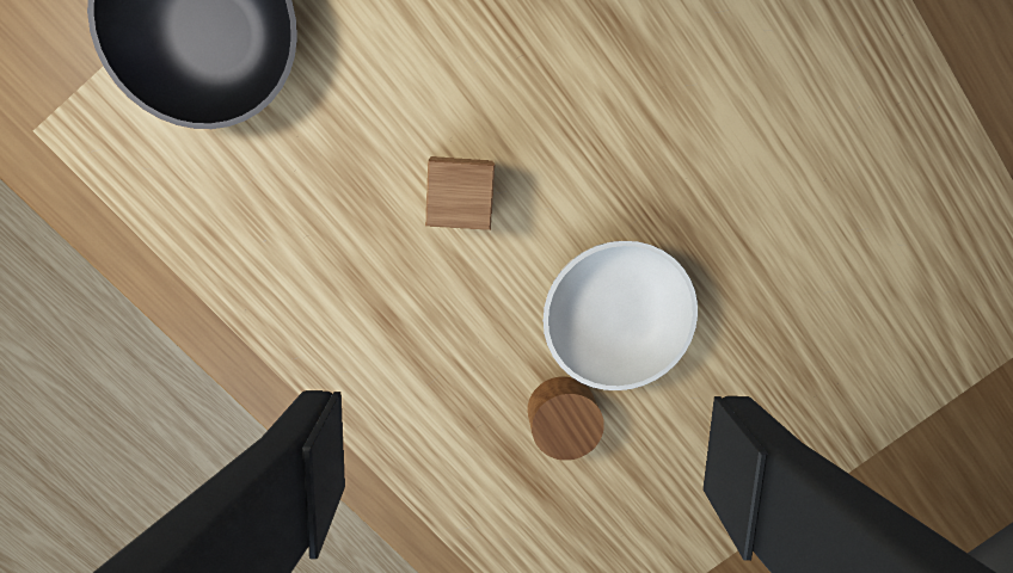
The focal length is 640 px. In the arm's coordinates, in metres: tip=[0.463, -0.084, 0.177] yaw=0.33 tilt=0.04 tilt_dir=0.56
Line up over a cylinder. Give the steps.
Cylinder: pixel (565, 418)
Spot straight below the gripper: (485, 233)
Offset right in the picture ~ 0.051 m
Offset up in the picture ~ -0.110 m
Picture right, in the arm's axes = (cos(yaw), sin(yaw)) = (cos(0.33), sin(0.33)) = (0.946, 0.324)
Picture up, in the arm's axes = (-sin(yaw), cos(yaw)) = (-0.324, 0.946)
Move = offset right * picture right + offset up * picture up = 0.051 * (0.946, 0.324) + (-0.110) * (-0.324, 0.946) = (0.084, -0.088) m
Target = tip + move = (0.463, -0.084) + (0.084, -0.088) = (0.547, -0.172) m
Distance to move = sqrt(0.084**2 + (-0.088)**2) = 0.122 m
Already lined up (within 0.02 m)? 0.122 >= 0.02, so no
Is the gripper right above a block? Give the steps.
Block: pixel (459, 192)
Spot straight below the gripper: (485, 233)
Offset right in the picture ~ -0.017 m
Offset up in the picture ~ 0.029 m
Picture right, in the arm's axes = (cos(yaw), sin(yaw)) = (cos(0.33), sin(0.33)) = (0.946, 0.324)
Picture up, in the arm's axes = (-sin(yaw), cos(yaw)) = (-0.324, 0.946)
Move = offset right * picture right + offset up * picture up = -0.017 * (0.946, 0.324) + 0.029 * (-0.324, 0.946) = (-0.025, 0.022) m
Target = tip + move = (0.463, -0.084) + (-0.025, 0.022) = (0.438, -0.062) m
Distance to move = sqrt((-0.025)**2 + 0.022**2) = 0.033 m
Lined up (within 0.02 m)? 0.033 >= 0.02, so no
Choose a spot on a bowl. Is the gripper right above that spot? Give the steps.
Bowl: pixel (620, 315)
Spot straight below the gripper: (485, 233)
Offset right in the picture ~ 0.086 m
Offset up in the picture ~ -0.051 m
Picture right, in the arm's axes = (cos(yaw), sin(yaw)) = (cos(0.33), sin(0.33)) = (0.946, 0.324)
Picture up, in the arm's axes = (-sin(yaw), cos(yaw)) = (-0.324, 0.946)
Move = offset right * picture right + offset up * picture up = 0.086 * (0.946, 0.324) + (-0.051) * (-0.324, 0.946) = (0.098, -0.020) m
Target = tip + move = (0.463, -0.084) + (0.098, -0.020) = (0.561, -0.104) m
Distance to move = sqrt(0.098**2 + (-0.020)**2) = 0.100 m
Lined up (within 0.02 m)? 0.100 >= 0.02, so no
